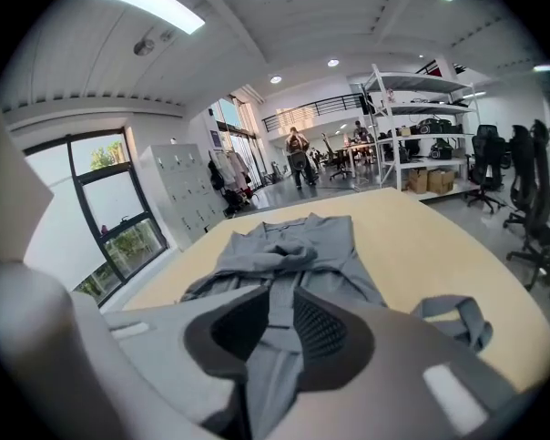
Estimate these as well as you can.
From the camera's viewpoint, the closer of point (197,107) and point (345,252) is point (345,252).
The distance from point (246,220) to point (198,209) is 1.61 metres.
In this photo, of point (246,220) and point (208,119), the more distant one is point (208,119).
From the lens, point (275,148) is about 5.82 metres away.
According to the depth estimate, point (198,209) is 1.97 metres from the camera.
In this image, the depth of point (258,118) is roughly 5.25 metres.
